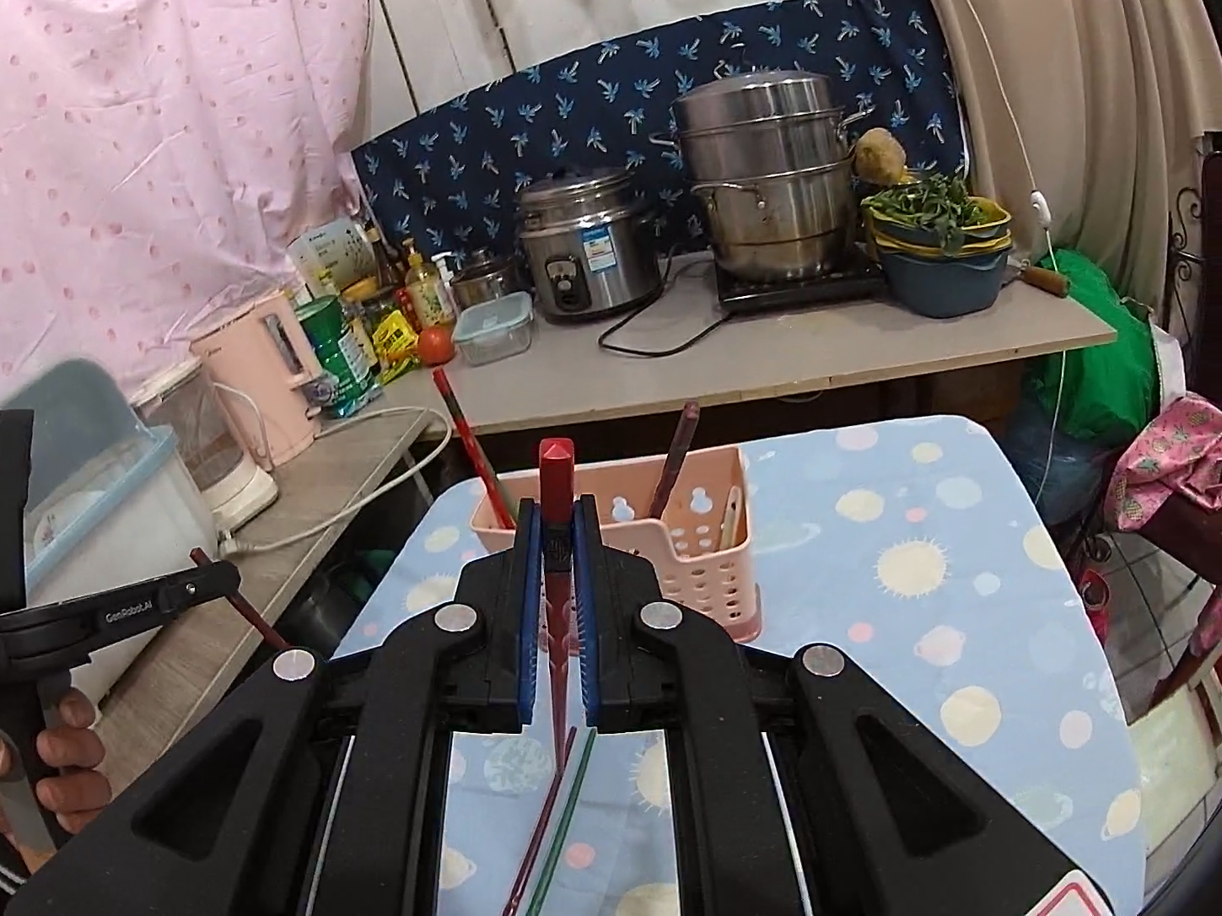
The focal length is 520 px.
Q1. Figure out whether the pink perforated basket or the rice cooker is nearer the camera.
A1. The pink perforated basket

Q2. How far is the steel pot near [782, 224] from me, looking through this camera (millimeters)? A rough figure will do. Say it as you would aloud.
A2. Six hundred ninety-nine millimetres

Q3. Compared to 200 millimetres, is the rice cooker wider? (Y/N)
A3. Y

